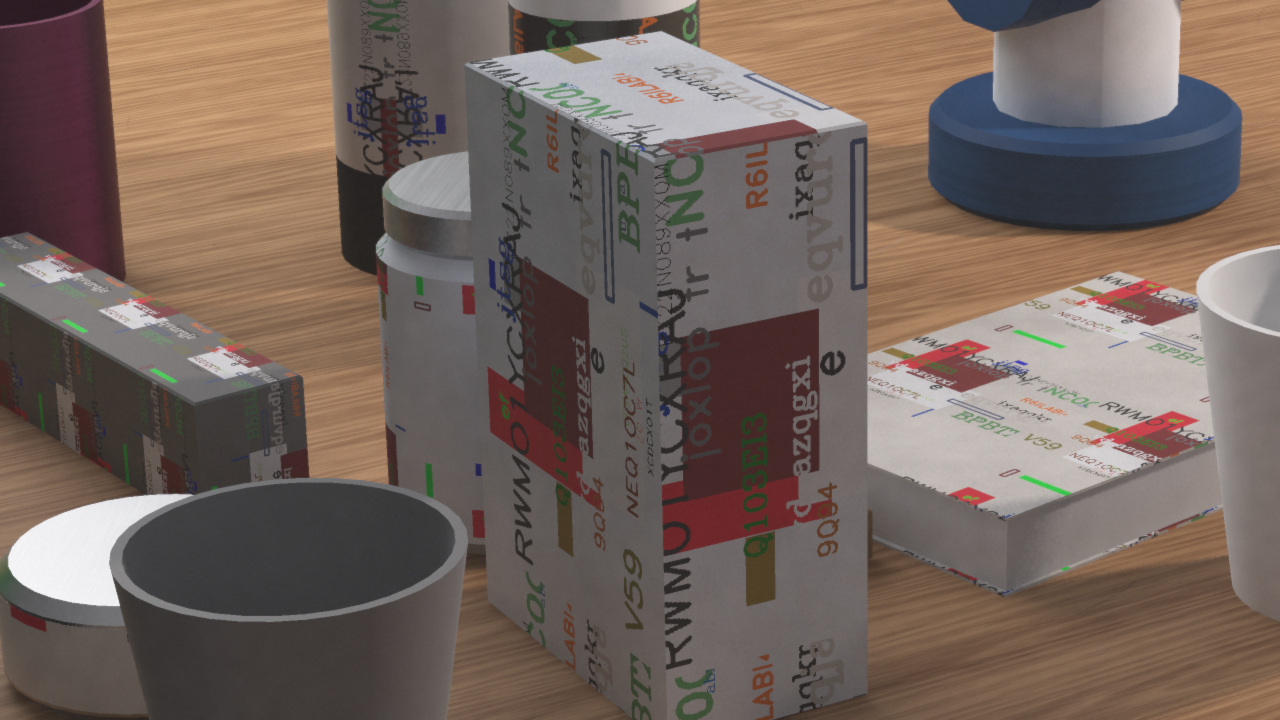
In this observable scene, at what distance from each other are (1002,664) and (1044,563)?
0.06 metres

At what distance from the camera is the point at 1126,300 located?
3.648 ft

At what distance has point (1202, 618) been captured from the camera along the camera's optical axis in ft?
3.06

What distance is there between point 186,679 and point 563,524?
0.16 metres

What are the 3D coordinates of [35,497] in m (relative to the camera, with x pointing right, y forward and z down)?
(-0.191, 1.037, 0.043)

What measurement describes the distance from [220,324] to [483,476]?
27.3 cm

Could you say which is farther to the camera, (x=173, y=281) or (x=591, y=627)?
(x=173, y=281)

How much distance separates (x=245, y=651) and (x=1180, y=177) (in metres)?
0.60

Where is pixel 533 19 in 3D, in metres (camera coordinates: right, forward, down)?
(-0.036, 1.119, -0.116)

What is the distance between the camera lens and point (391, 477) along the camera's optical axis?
3.270 ft

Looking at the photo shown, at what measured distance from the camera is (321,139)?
1.40m

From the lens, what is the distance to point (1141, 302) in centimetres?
111.0

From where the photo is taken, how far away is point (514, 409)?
35.86 inches

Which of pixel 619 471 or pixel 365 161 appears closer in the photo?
pixel 619 471

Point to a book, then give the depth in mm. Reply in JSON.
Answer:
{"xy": [1043, 434], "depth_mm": 1000}

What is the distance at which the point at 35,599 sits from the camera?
88.2cm

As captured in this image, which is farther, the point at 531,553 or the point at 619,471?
the point at 531,553

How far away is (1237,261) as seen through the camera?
3.108 ft
